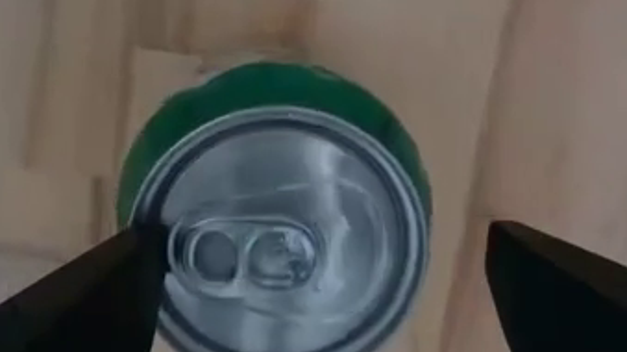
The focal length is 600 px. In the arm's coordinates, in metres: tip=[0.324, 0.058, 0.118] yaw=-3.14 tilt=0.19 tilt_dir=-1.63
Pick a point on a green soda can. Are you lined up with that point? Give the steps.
Green soda can: at (272, 167)
Where the gripper would land: (318, 249)
Error right in the picture: about -0.008 m
Error up in the picture: about 0.015 m
Picture right, in the arm's axes = (cos(yaw), sin(yaw)) = (cos(-3.14), sin(-3.14)) = (-1.000, -0.002)
Picture up, in the arm's axes = (-sin(yaw), cos(yaw)) = (0.002, -1.000)
Move = error right * picture right + error up * picture up = -0.008 * (-1.000, -0.002) + 0.015 * (0.002, -1.000) = (0.008, -0.015) m
Target = tip + move = (0.324, 0.058) + (0.008, -0.015) = (0.332, 0.043) m
Distance to move = sqrt(0.008^2 + (-0.015)^2) = 0.017 m
Lined up (within 0.02 m)? 0.017 < 0.02, so yes
